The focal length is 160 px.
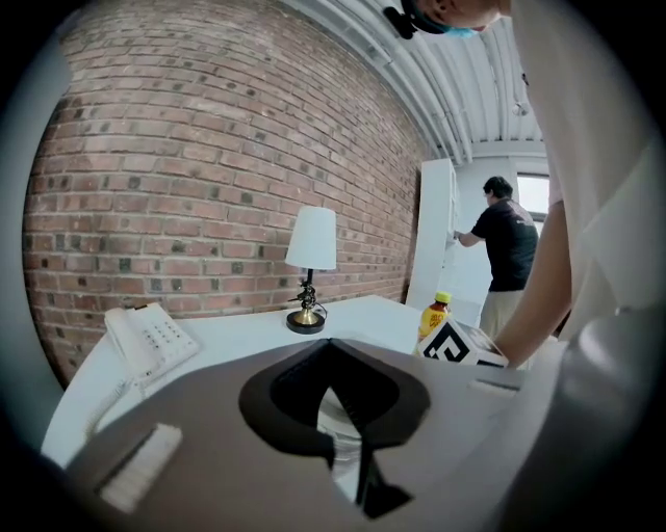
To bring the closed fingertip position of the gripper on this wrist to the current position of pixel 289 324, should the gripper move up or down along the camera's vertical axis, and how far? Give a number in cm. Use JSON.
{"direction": "down", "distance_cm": 14.0}

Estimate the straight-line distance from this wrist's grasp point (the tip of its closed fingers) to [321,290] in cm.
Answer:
64.0

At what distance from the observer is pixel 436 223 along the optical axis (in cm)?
116.3

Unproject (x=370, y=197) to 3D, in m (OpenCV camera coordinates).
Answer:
(0.242, -0.396, 0.885)

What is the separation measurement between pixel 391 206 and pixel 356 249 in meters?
0.488

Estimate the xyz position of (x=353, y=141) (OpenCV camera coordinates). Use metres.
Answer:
(0.123, -0.664, 0.723)

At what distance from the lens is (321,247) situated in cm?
42.6

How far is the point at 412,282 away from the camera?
1.315m

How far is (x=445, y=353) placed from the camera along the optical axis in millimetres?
131

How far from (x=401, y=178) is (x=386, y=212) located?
1.273 ft

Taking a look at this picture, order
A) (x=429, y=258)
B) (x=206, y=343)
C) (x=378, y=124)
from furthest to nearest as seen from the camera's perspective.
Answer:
(x=429, y=258) > (x=378, y=124) > (x=206, y=343)

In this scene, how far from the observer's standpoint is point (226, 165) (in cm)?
39.8

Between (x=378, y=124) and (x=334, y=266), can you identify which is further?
(x=378, y=124)

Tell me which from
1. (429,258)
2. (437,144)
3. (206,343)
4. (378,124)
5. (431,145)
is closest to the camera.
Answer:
(206,343)

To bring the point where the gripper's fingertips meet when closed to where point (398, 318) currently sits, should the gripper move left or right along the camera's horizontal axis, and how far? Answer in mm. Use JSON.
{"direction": "right", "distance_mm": 299}

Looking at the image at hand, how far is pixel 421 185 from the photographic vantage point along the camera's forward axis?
4.049 feet

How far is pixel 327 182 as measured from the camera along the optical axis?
2.179 feet

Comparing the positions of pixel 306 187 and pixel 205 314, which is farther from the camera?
pixel 306 187

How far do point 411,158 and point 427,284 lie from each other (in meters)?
1.160

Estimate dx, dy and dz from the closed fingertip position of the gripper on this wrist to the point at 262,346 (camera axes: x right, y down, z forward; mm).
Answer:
(-186, 165, 255)

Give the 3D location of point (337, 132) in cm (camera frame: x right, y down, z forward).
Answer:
(3.5, -65.4, 64.5)

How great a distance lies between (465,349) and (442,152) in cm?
315.9

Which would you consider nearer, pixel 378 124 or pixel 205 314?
pixel 205 314

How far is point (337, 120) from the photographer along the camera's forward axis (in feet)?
2.069

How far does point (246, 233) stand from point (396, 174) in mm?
1138

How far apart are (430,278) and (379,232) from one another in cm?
66.1

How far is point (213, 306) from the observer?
44.5 centimetres
